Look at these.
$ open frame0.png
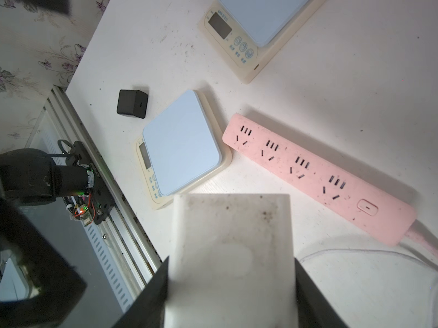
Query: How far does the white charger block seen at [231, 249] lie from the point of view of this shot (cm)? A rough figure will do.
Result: The white charger block seen at [231, 249] is at a depth of 7 centimeters.
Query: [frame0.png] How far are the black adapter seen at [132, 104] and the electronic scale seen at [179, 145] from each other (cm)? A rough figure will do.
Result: As the crow flies, the black adapter seen at [132, 104] to the electronic scale seen at [179, 145] is 15 centimeters.
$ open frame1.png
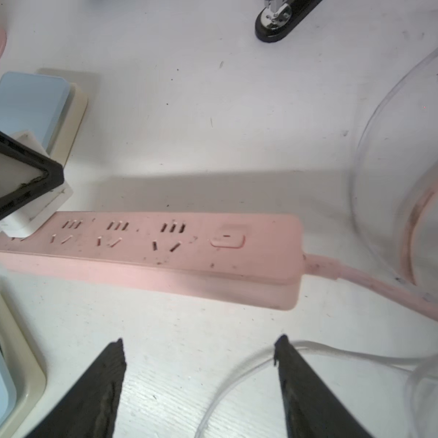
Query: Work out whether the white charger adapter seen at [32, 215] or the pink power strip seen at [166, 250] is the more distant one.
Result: Given the white charger adapter seen at [32, 215] and the pink power strip seen at [166, 250], the farther one from the lens is the white charger adapter.
